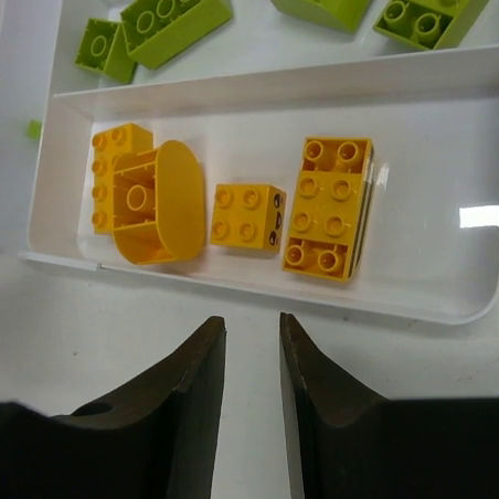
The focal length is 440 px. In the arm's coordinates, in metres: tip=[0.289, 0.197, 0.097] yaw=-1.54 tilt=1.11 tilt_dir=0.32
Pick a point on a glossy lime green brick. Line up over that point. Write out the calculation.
Glossy lime green brick: at (427, 24)
Where the gripper would land: (332, 327)
Gap right in the picture ≈ 0.058 m
Gap up in the picture ≈ 0.123 m
Picture right, in the arm's axes = (cos(yaw), sin(yaw)) = (cos(-1.54), sin(-1.54)) = (0.031, -1.000)
Picture up, in the arm's axes = (-sin(yaw), cos(yaw)) = (1.000, 0.031)
Move = gap right · picture right + gap up · picture up = 0.058 · (0.031, -1.000) + 0.123 · (1.000, 0.031) = (0.125, -0.054) m
Goal = tip + move = (0.289, 0.197) + (0.125, -0.054) = (0.414, 0.143) m
Distance to move = √(0.125² + (-0.054)²) = 0.136 m
Lined up to begin with (within 0.02 m)? 0.136 ≥ 0.02, so no
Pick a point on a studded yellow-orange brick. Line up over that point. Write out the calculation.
Studded yellow-orange brick: at (248, 210)
Where the gripper would land: (332, 327)
Gap right in the picture ≈ -0.030 m
Gap up in the picture ≈ 0.057 m
Picture right, in the arm's axes = (cos(yaw), sin(yaw)) = (cos(-1.54), sin(-1.54)) = (0.031, -1.000)
Picture up, in the arm's axes = (-sin(yaw), cos(yaw)) = (1.000, 0.031)
Move = gap right · picture right + gap up · picture up = -0.030 · (0.031, -1.000) + 0.057 · (1.000, 0.031) = (0.056, 0.032) m
Goal = tip + move = (0.289, 0.197) + (0.056, 0.032) = (0.345, 0.229) m
Distance to move = √(0.056² + 0.032²) = 0.064 m
Lined up to begin with (within 0.02 m)? 0.064 ≥ 0.02, so no
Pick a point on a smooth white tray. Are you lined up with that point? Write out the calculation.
Smooth white tray: at (439, 110)
Where the gripper would land: (332, 327)
Gap right in the picture ≈ 0.058 m
Gap up in the picture ≈ 0.094 m
Picture right, in the arm's axes = (cos(yaw), sin(yaw)) = (cos(-1.54), sin(-1.54)) = (0.031, -1.000)
Picture up, in the arm's axes = (-sin(yaw), cos(yaw)) = (1.000, 0.031)
Move = gap right · picture right + gap up · picture up = 0.058 · (0.031, -1.000) + 0.094 · (1.000, 0.031) = (0.096, -0.055) m
Goal = tip + move = (0.289, 0.197) + (0.096, -0.055) = (0.385, 0.142) m
Distance to move = √(0.096² + (-0.055)²) = 0.111 m
Lined up (within 0.02 m)? 0.111 ≥ 0.02, so no
